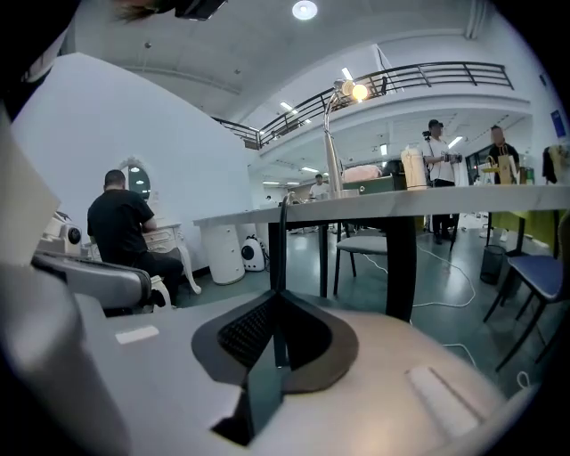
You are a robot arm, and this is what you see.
estimated 3D distance, point (211, 132) to the lamp seen at (331, 150): 2.19 m
how much farther point (256, 159) is than the lamp seen at (331, 150): 3.98 m
closer one (point (369, 283), point (223, 184)): point (369, 283)
range point (359, 240) to point (256, 159): 4.40 m
point (312, 165) observed depth: 5.37 m
point (219, 232) camera range: 1.31 m
